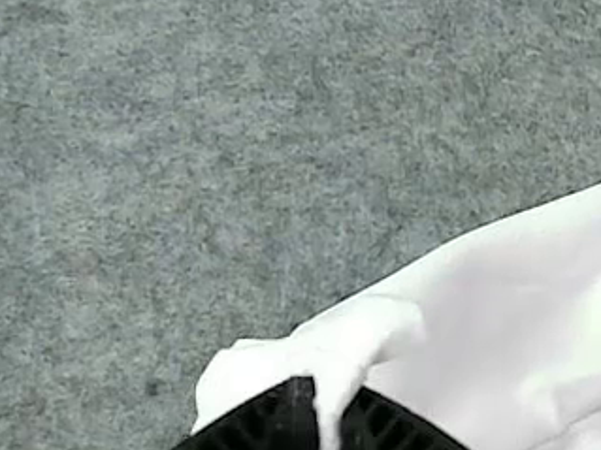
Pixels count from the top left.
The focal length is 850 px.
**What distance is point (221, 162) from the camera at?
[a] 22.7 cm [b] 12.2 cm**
a

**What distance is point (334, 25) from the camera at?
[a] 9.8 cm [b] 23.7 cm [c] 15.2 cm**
b

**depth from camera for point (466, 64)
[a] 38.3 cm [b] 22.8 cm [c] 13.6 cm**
b

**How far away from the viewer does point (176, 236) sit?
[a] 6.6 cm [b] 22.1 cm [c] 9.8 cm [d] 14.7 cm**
b

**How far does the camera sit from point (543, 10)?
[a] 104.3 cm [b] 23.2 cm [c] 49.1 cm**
b

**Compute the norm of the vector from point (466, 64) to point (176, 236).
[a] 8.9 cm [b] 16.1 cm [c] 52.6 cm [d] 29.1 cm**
a

